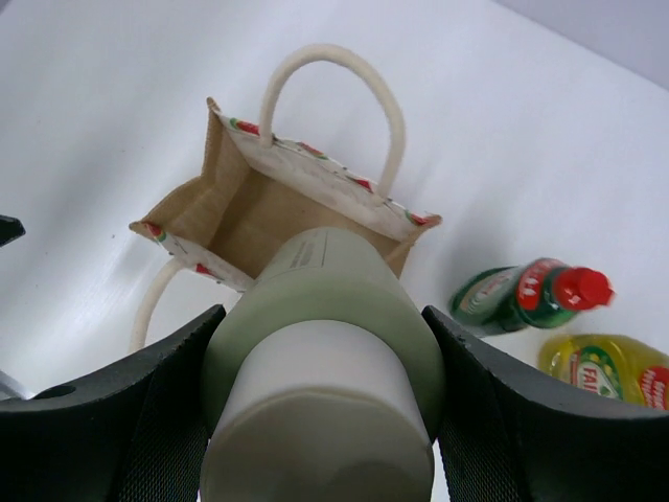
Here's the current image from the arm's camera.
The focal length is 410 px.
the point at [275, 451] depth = 8.5cm
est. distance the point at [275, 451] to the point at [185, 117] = 50.7cm
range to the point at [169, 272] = 31.3cm
